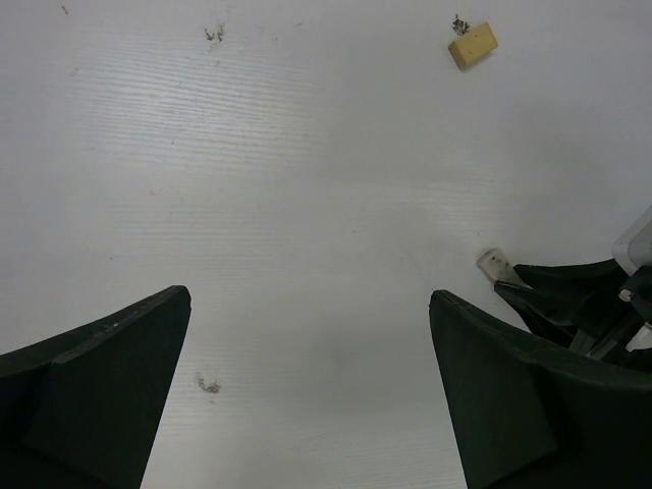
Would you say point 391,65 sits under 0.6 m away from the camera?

yep

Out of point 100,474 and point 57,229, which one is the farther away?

point 57,229

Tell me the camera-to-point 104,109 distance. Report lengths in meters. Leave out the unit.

0.289

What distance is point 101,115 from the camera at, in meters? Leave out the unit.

0.289

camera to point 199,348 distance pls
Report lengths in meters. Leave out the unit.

0.315

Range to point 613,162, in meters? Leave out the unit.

0.356

